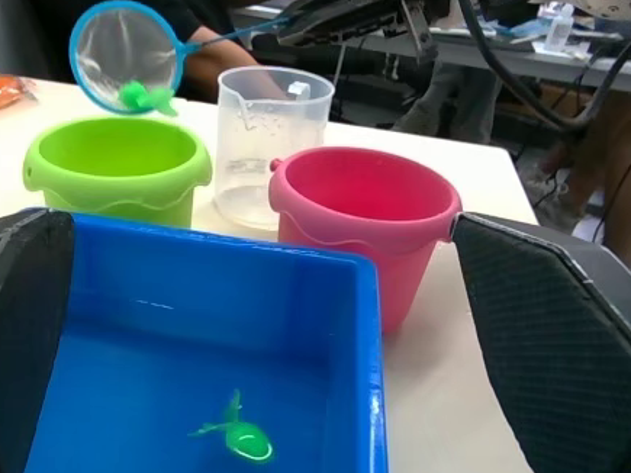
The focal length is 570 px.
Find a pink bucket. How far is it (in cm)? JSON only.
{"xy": [383, 208], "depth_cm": 39.3}
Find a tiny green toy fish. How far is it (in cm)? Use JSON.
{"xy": [244, 437], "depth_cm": 25.8}
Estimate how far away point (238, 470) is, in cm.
25.4
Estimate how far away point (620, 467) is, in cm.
6.1
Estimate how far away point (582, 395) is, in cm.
6.6
